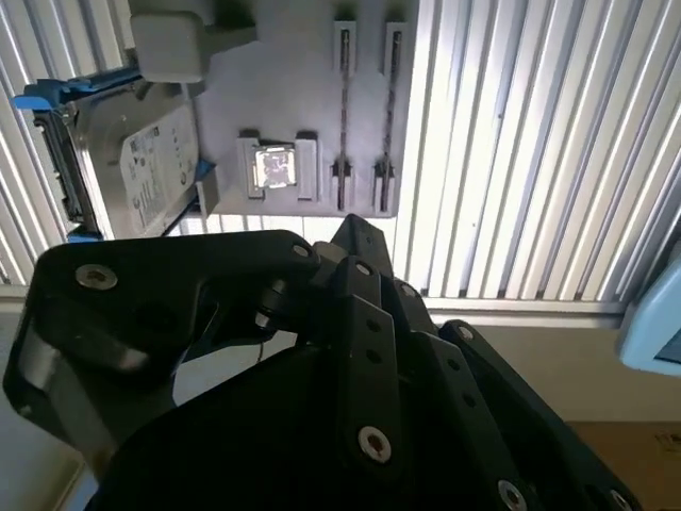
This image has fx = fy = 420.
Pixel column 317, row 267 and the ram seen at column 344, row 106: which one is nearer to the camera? pixel column 317, row 267
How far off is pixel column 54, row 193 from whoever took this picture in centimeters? 38.3 cm
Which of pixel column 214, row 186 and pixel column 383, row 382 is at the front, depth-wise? pixel column 383, row 382
